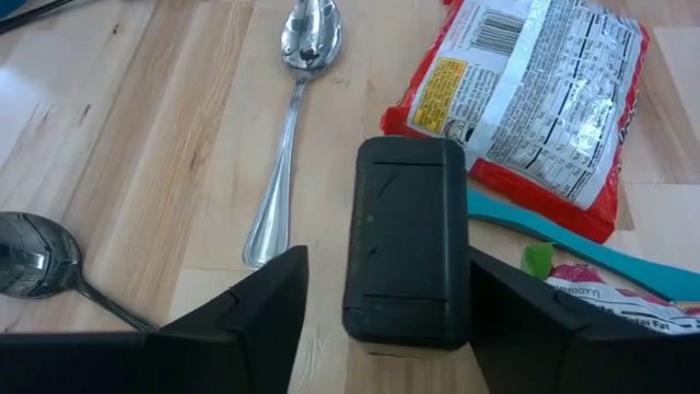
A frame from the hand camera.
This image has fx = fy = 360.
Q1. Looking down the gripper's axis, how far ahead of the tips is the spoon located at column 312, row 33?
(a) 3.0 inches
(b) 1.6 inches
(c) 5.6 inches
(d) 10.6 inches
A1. (c)

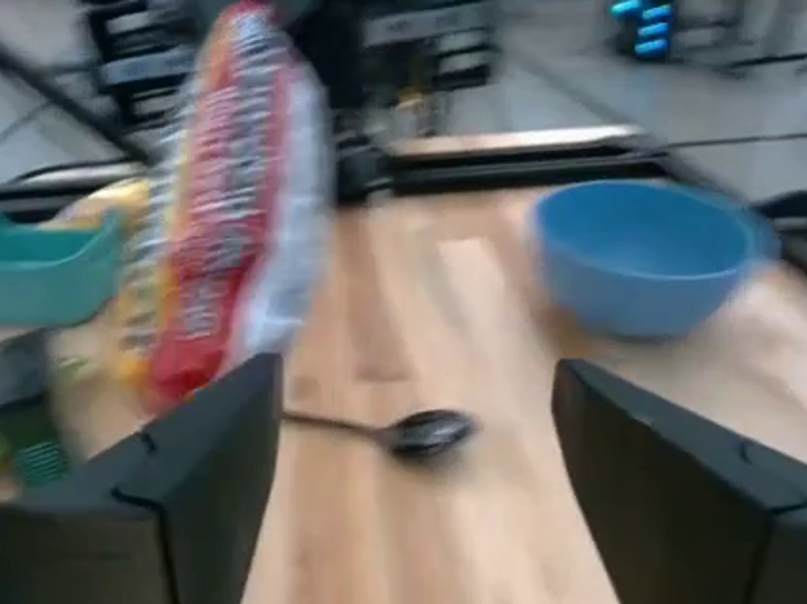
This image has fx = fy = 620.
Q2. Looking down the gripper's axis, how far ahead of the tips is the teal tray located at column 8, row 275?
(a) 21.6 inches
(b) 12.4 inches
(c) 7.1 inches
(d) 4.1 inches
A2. (b)

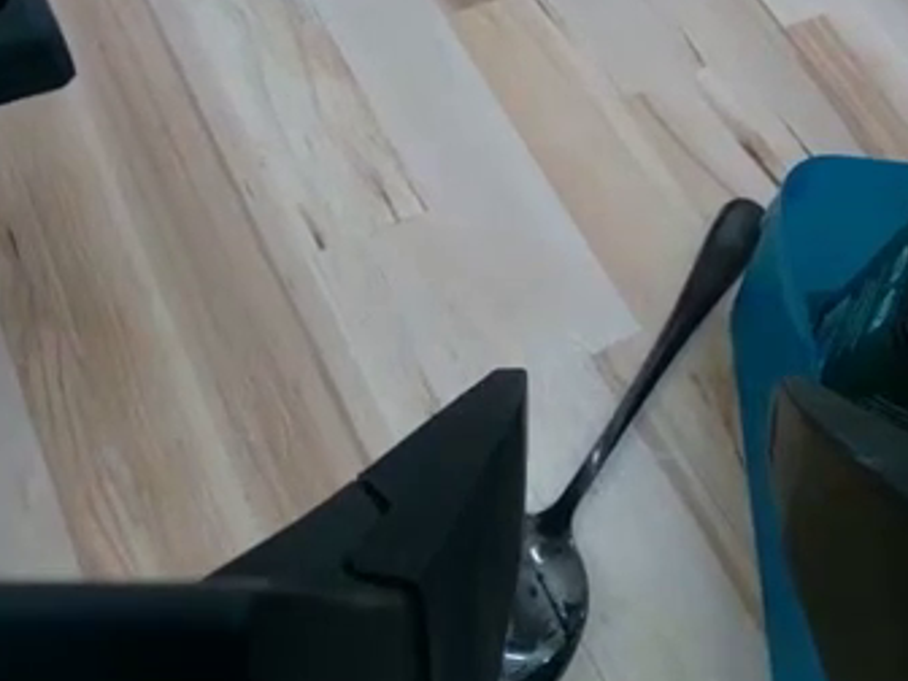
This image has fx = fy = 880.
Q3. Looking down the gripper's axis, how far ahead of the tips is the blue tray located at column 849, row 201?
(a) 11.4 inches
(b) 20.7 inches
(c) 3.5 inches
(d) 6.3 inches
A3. (d)

